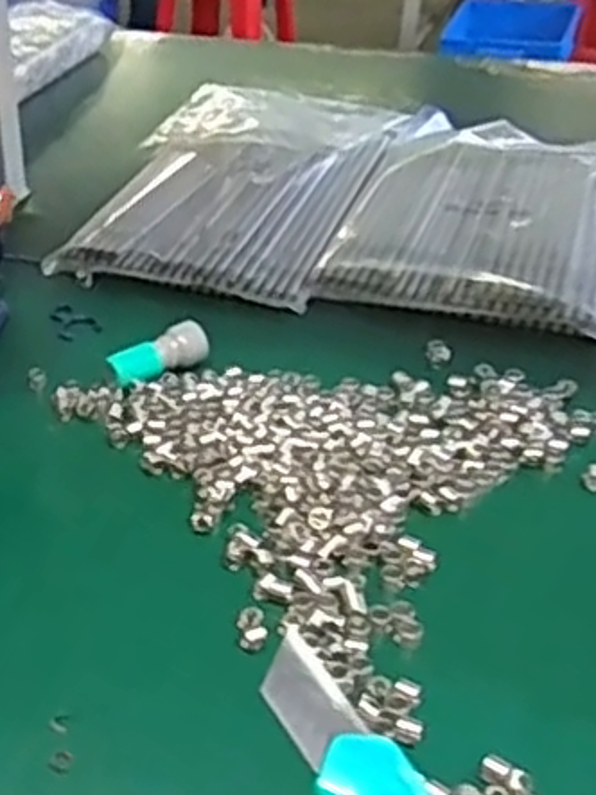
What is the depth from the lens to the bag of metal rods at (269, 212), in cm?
84.0
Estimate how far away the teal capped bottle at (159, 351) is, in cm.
63.5
